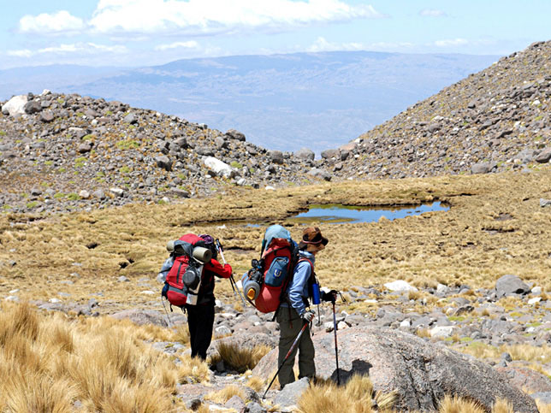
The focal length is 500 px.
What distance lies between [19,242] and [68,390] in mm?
22946

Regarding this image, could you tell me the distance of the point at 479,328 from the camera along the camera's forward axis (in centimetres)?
1261

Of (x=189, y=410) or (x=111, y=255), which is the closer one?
(x=189, y=410)

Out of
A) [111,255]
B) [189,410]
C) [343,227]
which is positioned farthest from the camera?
[343,227]

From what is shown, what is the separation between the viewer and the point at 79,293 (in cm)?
1737

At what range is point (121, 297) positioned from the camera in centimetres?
1689

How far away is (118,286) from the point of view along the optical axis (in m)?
19.0

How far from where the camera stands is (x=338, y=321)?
12440mm

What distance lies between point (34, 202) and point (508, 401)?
35.3 metres

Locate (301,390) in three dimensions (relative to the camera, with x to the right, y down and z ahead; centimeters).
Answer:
(32, 223, 611)

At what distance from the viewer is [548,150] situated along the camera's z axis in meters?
45.9

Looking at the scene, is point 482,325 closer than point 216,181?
Yes

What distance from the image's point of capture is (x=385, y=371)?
6200 mm

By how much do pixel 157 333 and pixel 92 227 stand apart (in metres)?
20.8

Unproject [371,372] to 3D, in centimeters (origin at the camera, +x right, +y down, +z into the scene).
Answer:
(119, 205, 621)

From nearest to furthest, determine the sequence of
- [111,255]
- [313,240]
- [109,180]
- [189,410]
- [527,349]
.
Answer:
[189,410]
[313,240]
[527,349]
[111,255]
[109,180]

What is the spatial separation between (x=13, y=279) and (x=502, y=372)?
17617 mm

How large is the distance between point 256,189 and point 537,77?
41132 millimetres

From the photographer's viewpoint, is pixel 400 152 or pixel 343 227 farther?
pixel 400 152

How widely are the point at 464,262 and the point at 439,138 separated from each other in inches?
1563

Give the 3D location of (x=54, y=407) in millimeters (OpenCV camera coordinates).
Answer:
(-2079, 1890, 4760)

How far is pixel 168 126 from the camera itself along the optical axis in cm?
4956

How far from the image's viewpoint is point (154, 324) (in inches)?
473
